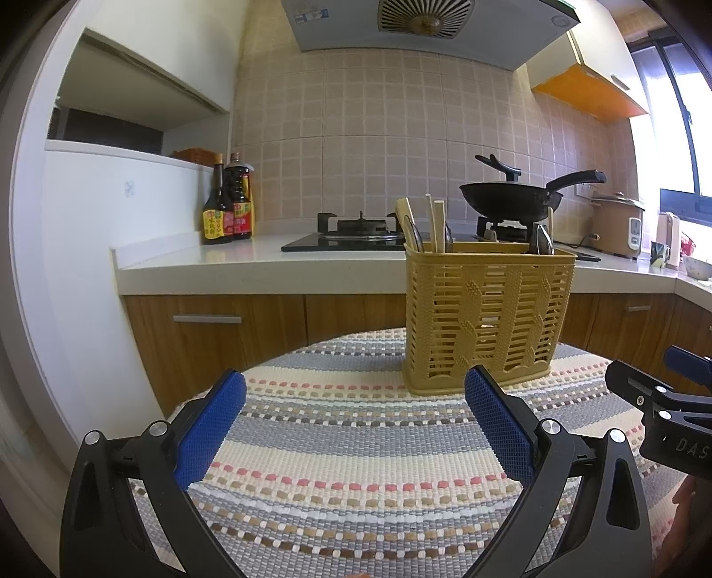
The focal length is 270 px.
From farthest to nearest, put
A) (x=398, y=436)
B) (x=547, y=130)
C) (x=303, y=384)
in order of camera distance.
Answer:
(x=547, y=130) > (x=303, y=384) > (x=398, y=436)

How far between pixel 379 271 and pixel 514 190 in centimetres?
43.3

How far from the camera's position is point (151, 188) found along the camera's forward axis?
47.5 cm

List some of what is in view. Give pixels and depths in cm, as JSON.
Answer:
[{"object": "tan-yellow plastic slatted basket", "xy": [487, 320], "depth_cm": 23.2}]

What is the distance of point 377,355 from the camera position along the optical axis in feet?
1.111

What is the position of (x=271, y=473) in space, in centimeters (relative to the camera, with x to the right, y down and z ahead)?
(-6.6, 13.8, 17.2)

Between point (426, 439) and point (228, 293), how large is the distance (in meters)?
0.344

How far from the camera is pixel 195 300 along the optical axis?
0.403 meters

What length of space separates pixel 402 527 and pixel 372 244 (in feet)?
1.504

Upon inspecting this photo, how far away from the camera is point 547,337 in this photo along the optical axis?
0.812 ft

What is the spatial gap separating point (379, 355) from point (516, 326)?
0.560 ft

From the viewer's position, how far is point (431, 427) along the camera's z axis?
21.7cm

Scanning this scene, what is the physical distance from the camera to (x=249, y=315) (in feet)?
1.367

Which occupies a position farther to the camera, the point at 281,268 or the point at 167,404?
the point at 167,404

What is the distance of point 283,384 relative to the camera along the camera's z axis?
0.934 ft

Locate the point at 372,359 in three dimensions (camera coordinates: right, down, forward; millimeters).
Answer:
(20, 80, 332)

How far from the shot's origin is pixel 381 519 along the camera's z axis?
0.442 feet

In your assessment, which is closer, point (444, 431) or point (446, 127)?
point (444, 431)
